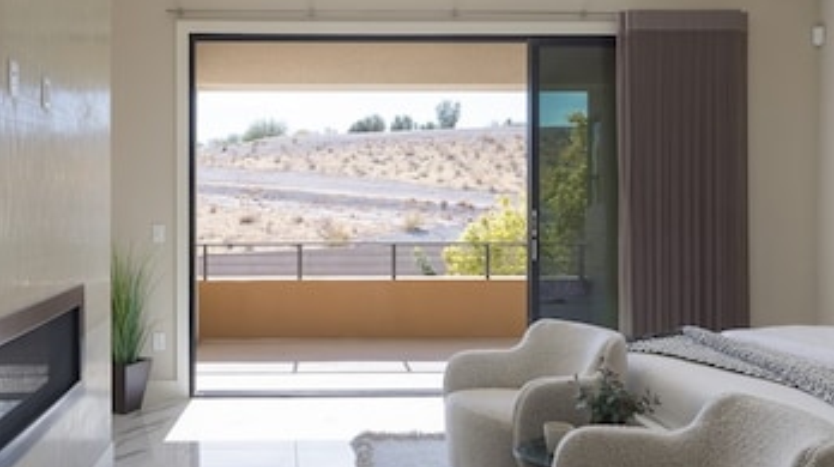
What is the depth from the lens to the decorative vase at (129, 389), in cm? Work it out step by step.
Edges: (132, 360), (132, 413)
Actual size across the view ≈ 31.0 cm
Size in the image = 413 - 360 = 53 px
Focal length ≈ 1060 px
Depth = focal length · actual size / size in the image = 1060 · 31.0 / 53 = 620.0 cm
